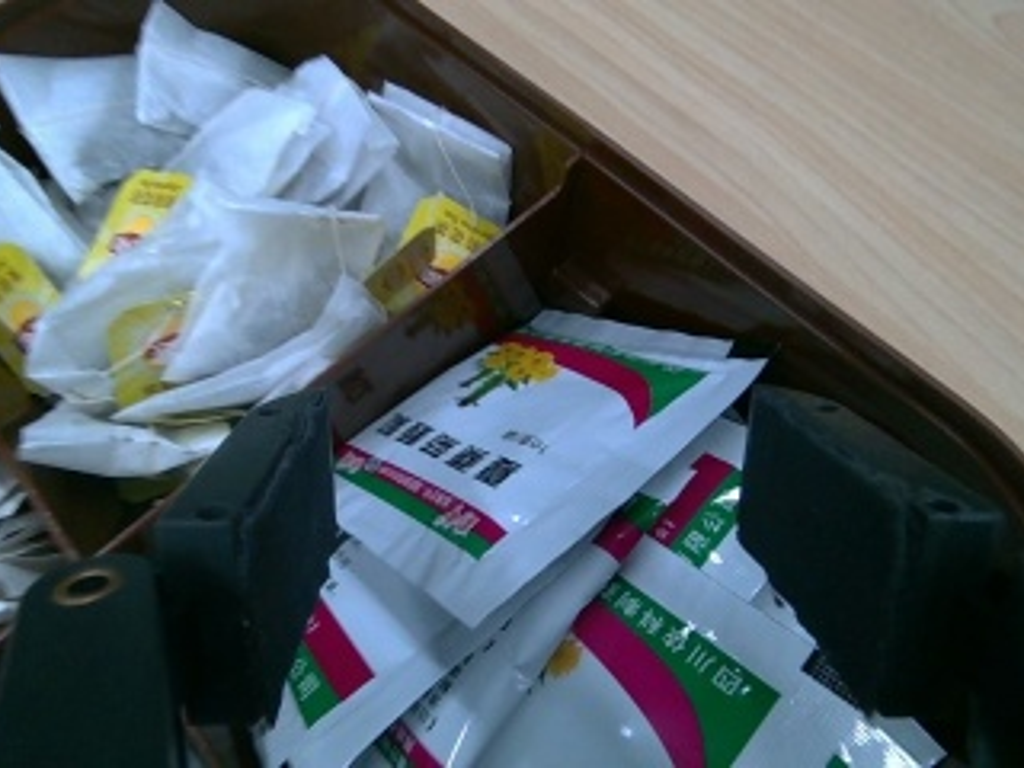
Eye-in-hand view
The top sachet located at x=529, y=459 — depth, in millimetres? Approximately 137 millimetres.
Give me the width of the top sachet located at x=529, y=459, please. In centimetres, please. Approximately 7.7 centimetres.
